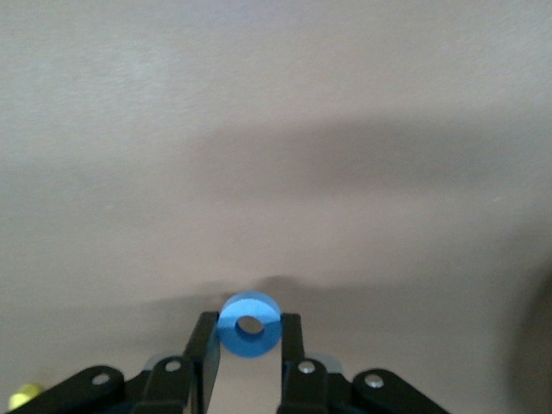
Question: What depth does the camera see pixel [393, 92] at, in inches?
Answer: I'd estimate 6.3 inches.

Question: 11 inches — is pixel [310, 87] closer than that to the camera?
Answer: yes

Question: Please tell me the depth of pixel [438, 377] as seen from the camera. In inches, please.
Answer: Depth: 7.4 inches.

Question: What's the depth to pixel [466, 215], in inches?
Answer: Pixel [466, 215] sits about 6.7 inches away.

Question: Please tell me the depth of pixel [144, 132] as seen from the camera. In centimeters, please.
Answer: Pixel [144, 132] sits about 16.6 centimeters away.

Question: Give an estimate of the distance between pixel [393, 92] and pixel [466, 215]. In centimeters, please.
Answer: The distance is about 6.1 centimeters.

